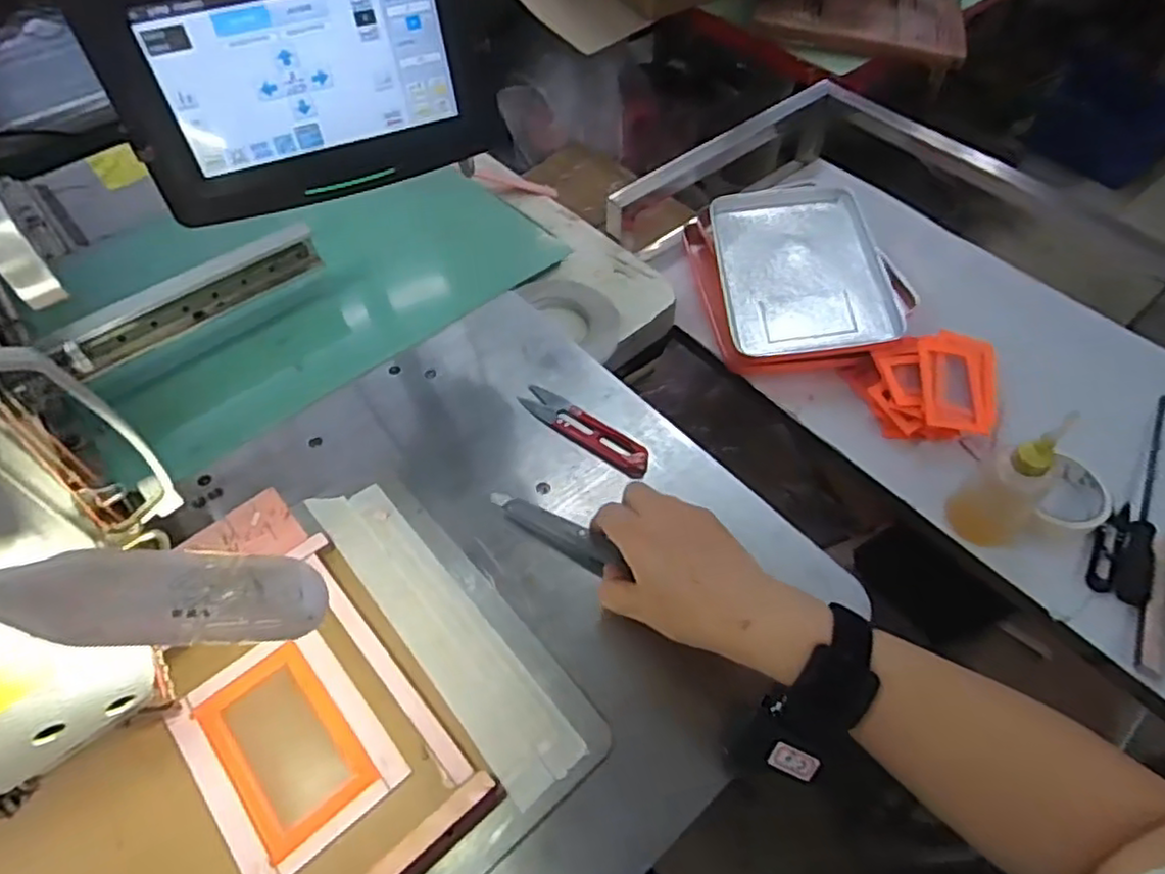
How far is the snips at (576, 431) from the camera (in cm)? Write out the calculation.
Opposite edges: (518, 397), (645, 474)
Physical size ≈ 11.4 cm
Size in the image = sqrt((645 - 518)^2 + (474 - 397)^2) = 149 px
Focal length ≈ 690 px
Distance from the camera = focal length * physical size / size in the image = 690 * 11.4 / 149 = 52.8 cm
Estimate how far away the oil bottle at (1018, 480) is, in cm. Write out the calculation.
Opposite edges: (1076, 414), (957, 535)
Physical size ≈ 14.9 cm
Size in the image = sqrt((1076 - 957)^2 + (535 - 414)^2) = 170 px
Distance from the camera = focal length * physical size / size in the image = 690 * 14.9 / 170 = 60.5 cm
